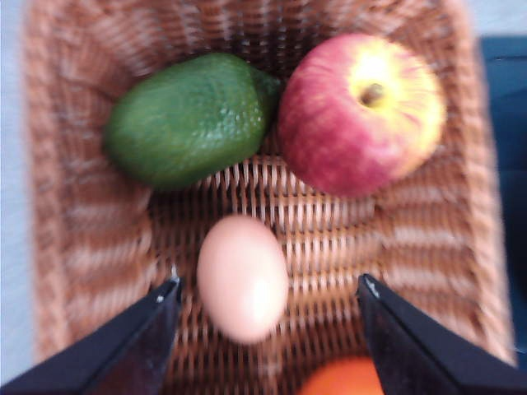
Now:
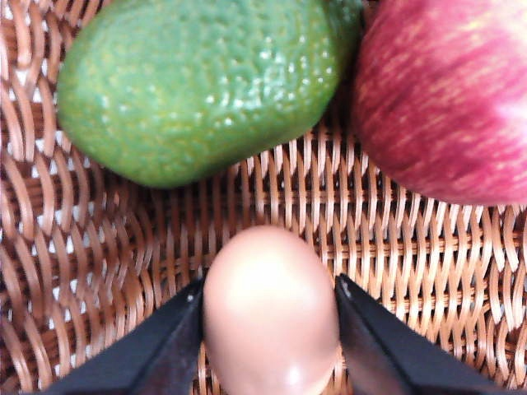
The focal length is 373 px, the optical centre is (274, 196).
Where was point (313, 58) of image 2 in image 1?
[249, 112]
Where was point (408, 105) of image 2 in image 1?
[298, 136]
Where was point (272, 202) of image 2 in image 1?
[233, 206]
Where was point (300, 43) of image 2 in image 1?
[242, 104]
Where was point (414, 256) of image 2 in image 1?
[330, 241]
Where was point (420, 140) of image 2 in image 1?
[307, 154]
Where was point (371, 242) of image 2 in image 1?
[301, 232]
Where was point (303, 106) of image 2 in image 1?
[246, 138]
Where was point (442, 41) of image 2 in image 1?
[308, 104]
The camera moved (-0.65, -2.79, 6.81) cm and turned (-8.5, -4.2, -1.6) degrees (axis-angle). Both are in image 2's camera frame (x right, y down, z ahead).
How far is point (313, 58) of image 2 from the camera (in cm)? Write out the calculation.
Match in image 1: (249, 112)
Lens distortion: small
Corrected for the turn = (249, 112) rotated by (8.5, 4.2, 1.6) degrees = (279, 51)
Disparity in x = 279 − 313 = -34 px
Pixels from centre = 279 − 274 = 5 px
Depth = (focal length × move right − pixels from centre × move ahead) ÷ disparity = (373 × (-0.65) − 5 × 6.81) ÷ (-34) = (-242.45 − 34.05) ÷ (-34) = -276.5 ÷ (-34) = 8.1 cm
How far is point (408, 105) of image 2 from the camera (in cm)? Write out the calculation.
Match in image 1: (298, 136)
Lens distortion: small
Corrected for the turn = (298, 136) rotated by (8.5, 4.2, 1.6) degrees = (330, 78)
Disparity in x = 330 − 408 = -78 px
Pixels from centre = 330 − 274 = 56 px
Depth = (focal length × move right − pixels from centre × move ahead) ÷ disparity = (373 × (-0.65) − 56 × 6.81) ÷ (-78) = (-242.45 − 381.36) ÷ (-78) = -623.81 ÷ (-78) = 8.0 cm
